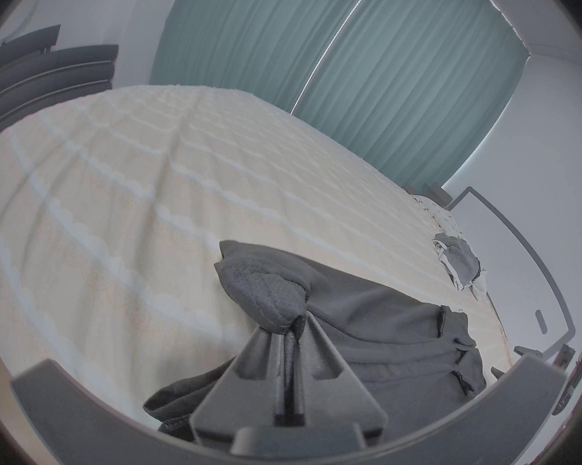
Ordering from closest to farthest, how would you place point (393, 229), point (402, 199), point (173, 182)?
1. point (173, 182)
2. point (393, 229)
3. point (402, 199)

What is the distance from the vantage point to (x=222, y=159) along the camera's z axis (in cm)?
25.9

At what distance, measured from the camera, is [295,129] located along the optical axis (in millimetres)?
688

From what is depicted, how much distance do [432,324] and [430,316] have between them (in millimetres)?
16

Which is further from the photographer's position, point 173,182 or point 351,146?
point 351,146

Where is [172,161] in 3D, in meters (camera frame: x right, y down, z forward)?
(-0.161, -0.095, 0.195)

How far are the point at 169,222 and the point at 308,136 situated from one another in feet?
2.491

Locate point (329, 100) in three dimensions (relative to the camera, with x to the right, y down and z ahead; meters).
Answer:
(0.329, -1.104, 1.201)

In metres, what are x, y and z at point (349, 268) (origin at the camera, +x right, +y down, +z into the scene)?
(0.084, 0.053, 0.242)

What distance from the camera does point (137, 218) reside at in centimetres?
12.7

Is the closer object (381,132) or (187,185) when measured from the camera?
(187,185)

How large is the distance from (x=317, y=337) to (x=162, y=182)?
0.700 ft

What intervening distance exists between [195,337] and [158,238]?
90mm

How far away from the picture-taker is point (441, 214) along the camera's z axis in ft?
3.342

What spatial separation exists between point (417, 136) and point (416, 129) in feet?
0.232

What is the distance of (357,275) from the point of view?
240 mm

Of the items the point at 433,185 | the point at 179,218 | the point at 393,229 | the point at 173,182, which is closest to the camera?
the point at 179,218

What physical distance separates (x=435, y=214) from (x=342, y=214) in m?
1.185

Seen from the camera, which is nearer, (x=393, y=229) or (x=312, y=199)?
(x=312, y=199)

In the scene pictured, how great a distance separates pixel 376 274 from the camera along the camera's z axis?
10.46 inches

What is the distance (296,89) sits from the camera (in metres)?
1.181

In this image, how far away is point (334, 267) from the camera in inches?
8.95

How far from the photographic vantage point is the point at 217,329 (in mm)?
116
